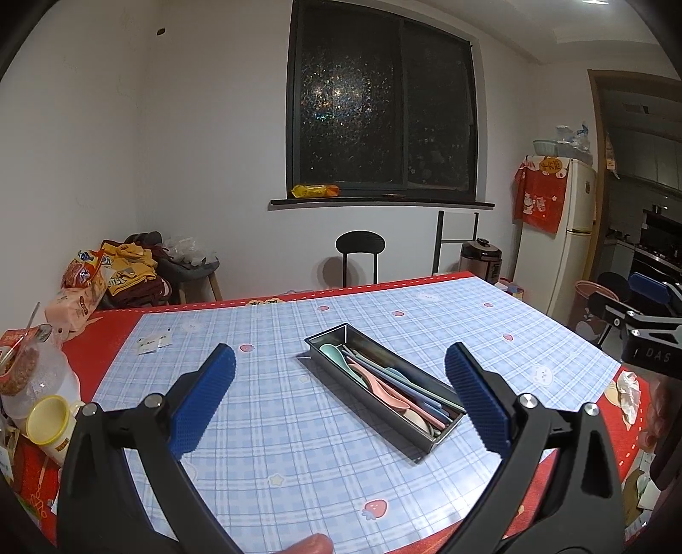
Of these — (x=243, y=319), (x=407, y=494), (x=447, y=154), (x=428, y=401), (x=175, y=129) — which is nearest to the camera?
(x=407, y=494)

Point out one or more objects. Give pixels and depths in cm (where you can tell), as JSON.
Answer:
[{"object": "yellow-lidded jar", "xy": [47, 419]}, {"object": "pink spoon", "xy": [374, 385], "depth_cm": 36.8}, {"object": "metal tray", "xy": [443, 430], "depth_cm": 26.9}, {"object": "checked worktop", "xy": [273, 426], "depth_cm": 31.3}]

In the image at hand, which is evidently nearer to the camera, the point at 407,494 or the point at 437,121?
the point at 407,494

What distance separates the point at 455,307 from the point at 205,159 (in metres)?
1.297

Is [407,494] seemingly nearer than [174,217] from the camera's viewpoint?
Yes

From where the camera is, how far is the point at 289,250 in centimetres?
141.1

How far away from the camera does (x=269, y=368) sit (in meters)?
0.432

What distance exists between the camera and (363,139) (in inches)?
56.67

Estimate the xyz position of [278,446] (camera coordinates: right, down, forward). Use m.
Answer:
(-0.083, 0.226, 0.282)

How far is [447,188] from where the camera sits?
173.4 cm

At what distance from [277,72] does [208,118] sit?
1.436 feet

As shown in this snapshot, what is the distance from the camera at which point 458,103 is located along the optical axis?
1.515 m

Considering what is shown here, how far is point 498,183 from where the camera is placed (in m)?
1.696

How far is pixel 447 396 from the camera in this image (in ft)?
1.070

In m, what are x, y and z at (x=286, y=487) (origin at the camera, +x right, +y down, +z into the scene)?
(-0.064, 0.247, 0.223)

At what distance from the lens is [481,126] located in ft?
5.131

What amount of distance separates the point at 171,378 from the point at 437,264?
5.561 ft

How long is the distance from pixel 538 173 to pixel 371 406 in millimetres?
2029
